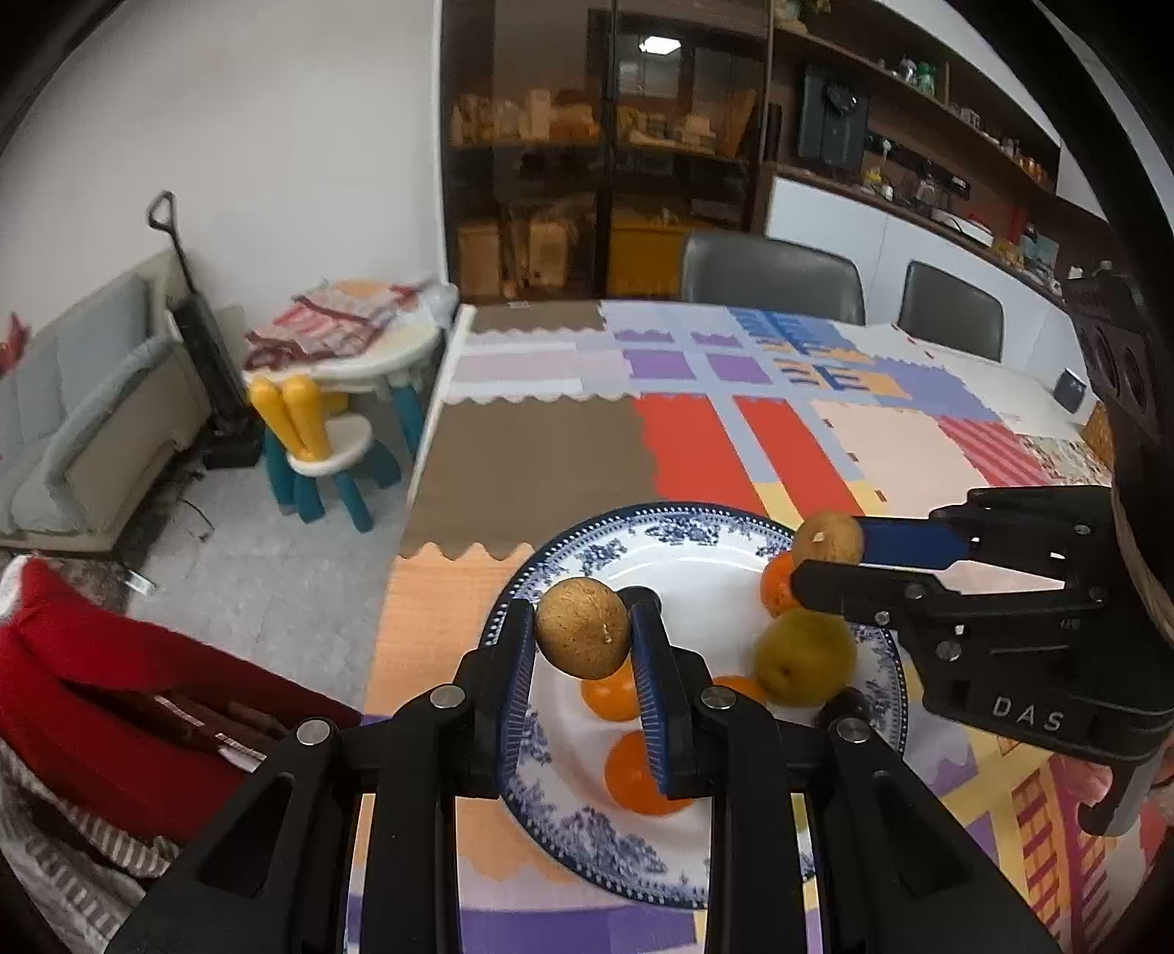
<question>Who's farther from the camera here, the blue-and-white plate or the brown round fruit located at x=580, y=617?</question>
<answer>The blue-and-white plate.</answer>
<question>What's the distance between the brown round fruit located at x=580, y=617 and the blue-and-white plate located at x=703, y=555? Round it.</question>
<answer>0.16 m.</answer>
